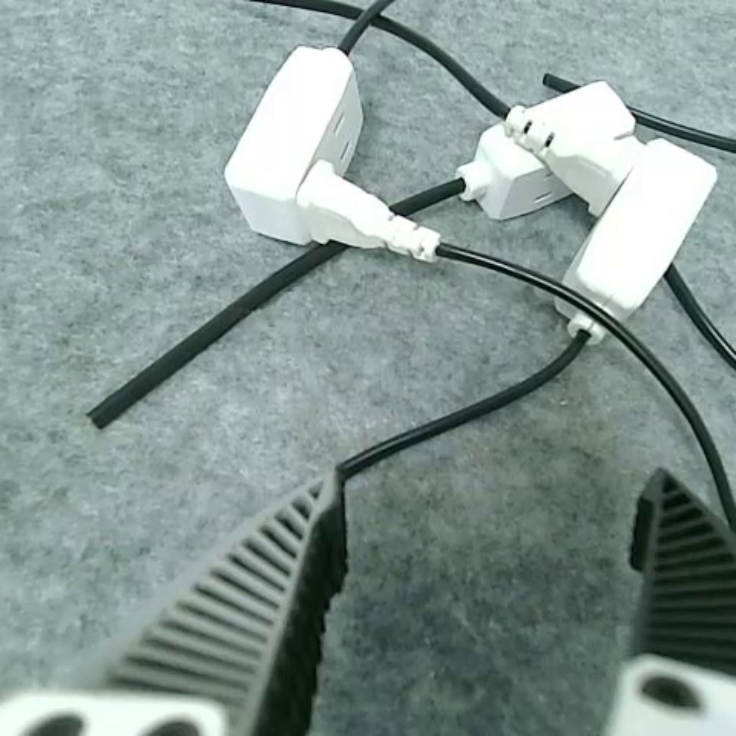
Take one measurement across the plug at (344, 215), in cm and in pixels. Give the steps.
Real size ≈ 3.3 cm
Edge pixels: (300, 187), (405, 256)
Size in the image = sqrt((405 - 300)^2 + (256 - 187)^2) = 126 px
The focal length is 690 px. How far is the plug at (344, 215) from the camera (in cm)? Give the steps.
Distance = focal length * real size / size in the image = 690 * 3.3 / 126 = 18.1 cm
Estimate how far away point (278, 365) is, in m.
0.187
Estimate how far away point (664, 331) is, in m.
0.215
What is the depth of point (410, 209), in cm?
21.3
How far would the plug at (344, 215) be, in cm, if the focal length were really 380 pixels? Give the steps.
Distance = focal length * real size / size in the image = 380 * 3.3 / 126 = 10.0 cm
